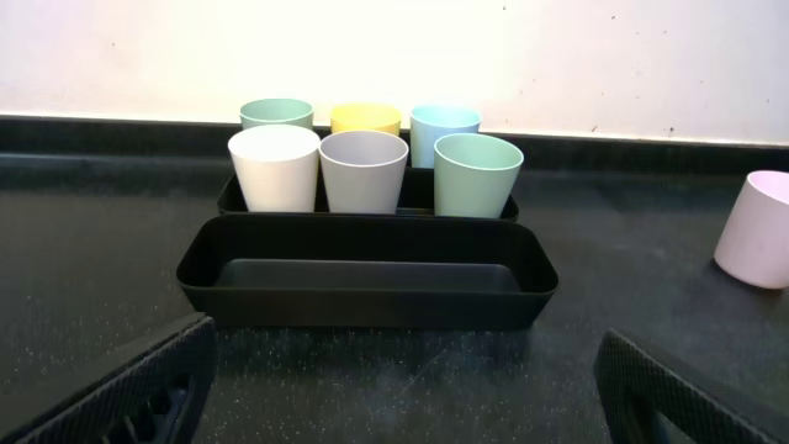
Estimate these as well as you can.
If the white cup seen at (273,148) and the green cup seen at (461,173) got mixed up and traded places, where would the white cup seen at (273,148) sit relative to the green cup seen at (461,173) afterward, left or right?

right

Which way, right or left, should the robot turn its wrist to bring the white cup seen at (273,148) to the middle of the picture?

left

